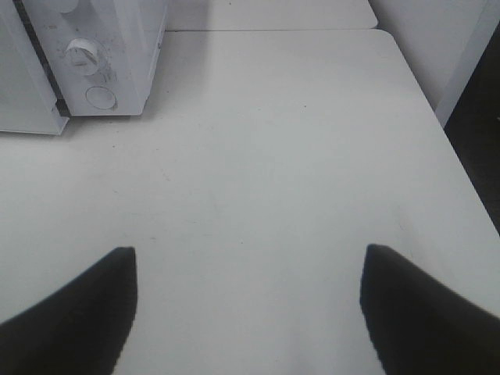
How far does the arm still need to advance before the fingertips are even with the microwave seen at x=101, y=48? ~36.4 cm
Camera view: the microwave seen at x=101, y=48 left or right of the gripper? left
